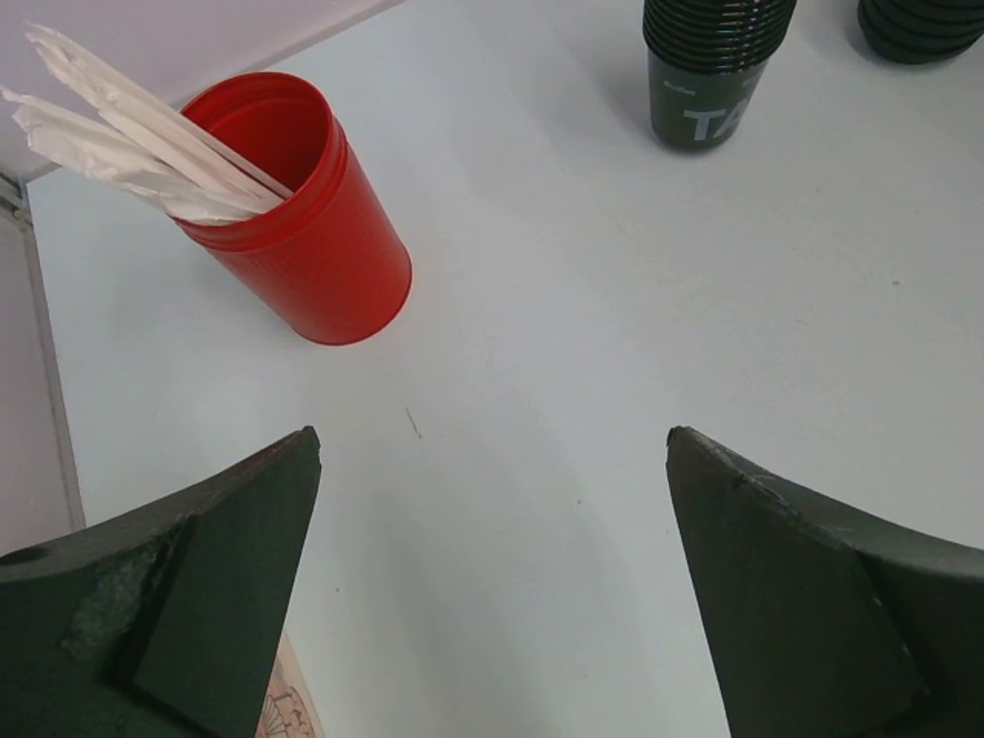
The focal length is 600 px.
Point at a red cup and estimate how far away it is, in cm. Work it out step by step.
Position in the image: (323, 257)
Edge pixels: (213, 88), (348, 344)
Apparent span = √((348 - 213)² + (344 - 88)²) = 289 px
Actual span ≈ 18.1 cm
Distance from the camera = focal length × actual span / apparent span = 600 × 18.1 / 289 = 37.6 cm
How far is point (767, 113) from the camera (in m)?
0.463
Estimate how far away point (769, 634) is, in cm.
9.5
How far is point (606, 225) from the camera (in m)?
0.451
